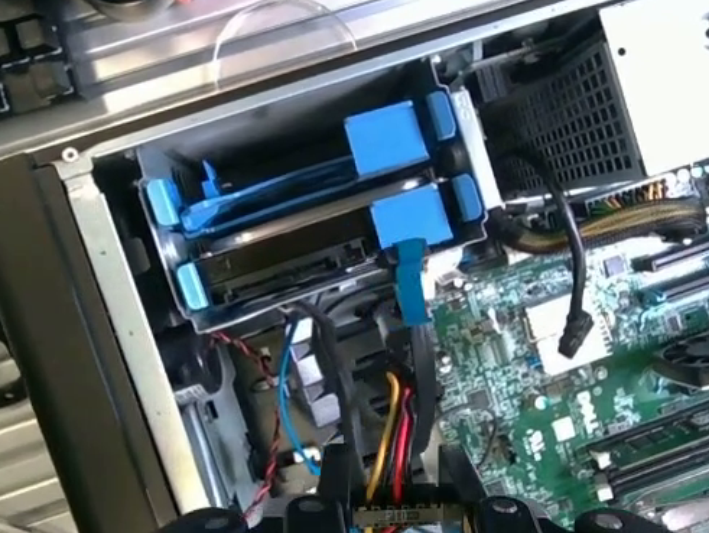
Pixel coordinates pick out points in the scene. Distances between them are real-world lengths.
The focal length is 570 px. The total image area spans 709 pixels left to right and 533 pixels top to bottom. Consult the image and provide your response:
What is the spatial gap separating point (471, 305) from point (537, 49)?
0.170m

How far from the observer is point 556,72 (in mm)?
239

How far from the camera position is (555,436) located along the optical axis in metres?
0.362

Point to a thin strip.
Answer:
(402, 513)

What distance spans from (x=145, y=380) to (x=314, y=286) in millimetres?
67

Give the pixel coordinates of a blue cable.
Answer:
(410,295)

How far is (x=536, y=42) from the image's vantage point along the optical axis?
0.728 ft

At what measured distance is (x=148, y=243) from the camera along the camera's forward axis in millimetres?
206

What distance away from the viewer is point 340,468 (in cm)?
12.2

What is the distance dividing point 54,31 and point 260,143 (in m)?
0.179

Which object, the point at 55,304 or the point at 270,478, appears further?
the point at 270,478

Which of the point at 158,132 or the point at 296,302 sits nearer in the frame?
the point at 158,132

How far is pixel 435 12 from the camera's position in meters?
0.365

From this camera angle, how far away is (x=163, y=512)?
194 millimetres

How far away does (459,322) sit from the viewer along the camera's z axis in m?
0.354

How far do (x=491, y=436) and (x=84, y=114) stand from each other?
1.049ft

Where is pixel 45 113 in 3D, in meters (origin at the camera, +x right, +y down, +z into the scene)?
(-0.192, -0.095, 0.348)

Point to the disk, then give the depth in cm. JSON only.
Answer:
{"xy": [290, 266], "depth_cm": 21.1}

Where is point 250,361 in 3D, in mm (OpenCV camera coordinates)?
(-47, 43, 261)

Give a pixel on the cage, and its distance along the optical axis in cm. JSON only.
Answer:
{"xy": [318, 194], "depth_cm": 22.7}

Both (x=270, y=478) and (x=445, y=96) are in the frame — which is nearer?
(x=445, y=96)
